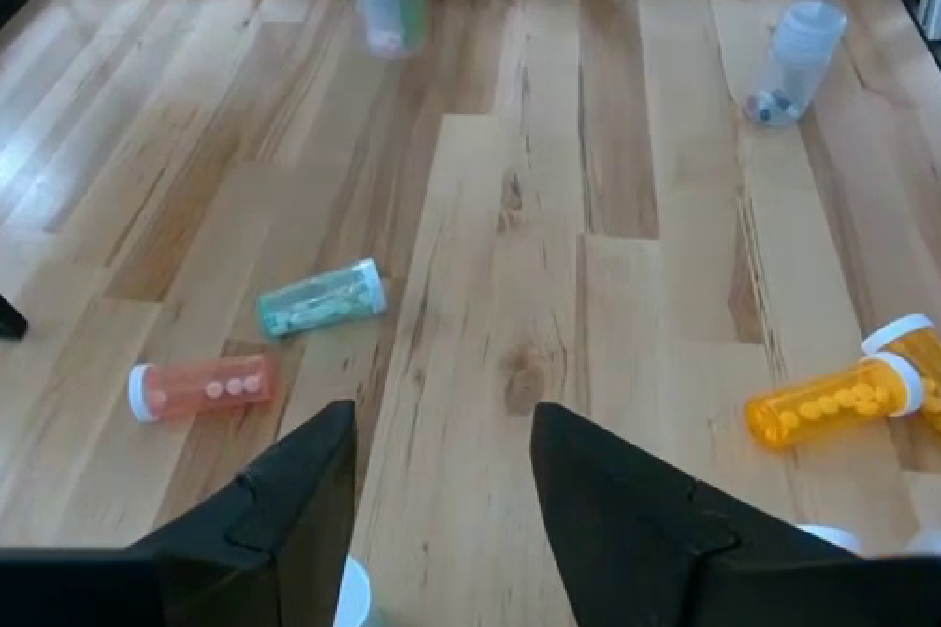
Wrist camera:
Compared with the white cap located at [910, 322], the pink bottle located at [169, 390] sits to the left in the photo.
Decreasing the gripper's distance from the orange medicine bottle located at [872, 390] requires a lateral move to the right.
